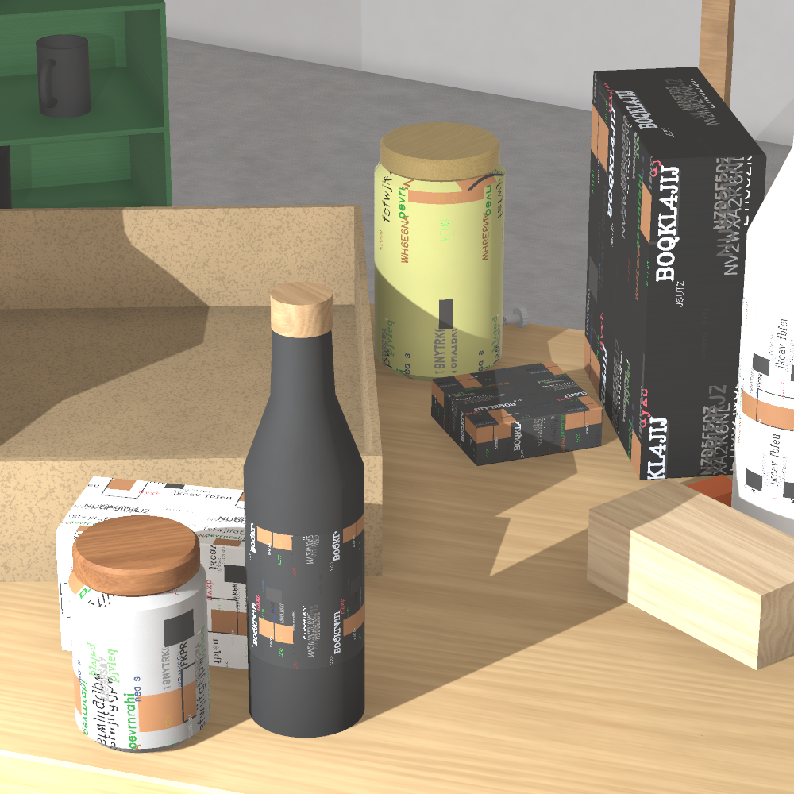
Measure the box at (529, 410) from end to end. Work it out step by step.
True span ≈ 9.8 cm
Edge pixels: (440, 424), (594, 401)
Apparent span = sqrt((594 - 440)^2 + (424 - 401)^2) = 156 px
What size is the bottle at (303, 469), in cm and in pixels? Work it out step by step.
True span ≈ 23.5 cm
Edge pixels: (302, 282), (305, 737)
Apparent span = sqrt((305 - 302)^2 + (737 - 282)^2) = 455 px
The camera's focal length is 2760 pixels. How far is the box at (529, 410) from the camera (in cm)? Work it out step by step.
Distance = focal length * true span / apparent span = 2760 * 9.8 / 156 = 173.4 cm
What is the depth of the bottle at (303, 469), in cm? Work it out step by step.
Distance = focal length * true span / apparent span = 2760 * 23.5 / 455 = 142.5 cm
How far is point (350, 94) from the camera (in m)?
5.34
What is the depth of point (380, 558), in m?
1.56
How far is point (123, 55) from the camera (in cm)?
382.8
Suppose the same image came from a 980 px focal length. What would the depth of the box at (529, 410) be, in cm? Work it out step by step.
Distance = focal length * true span / apparent span = 980 * 9.8 / 156 = 61.6 cm
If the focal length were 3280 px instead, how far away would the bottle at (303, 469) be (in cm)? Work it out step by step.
Distance = focal length * true span / apparent span = 3280 * 23.5 / 455 = 169.4 cm
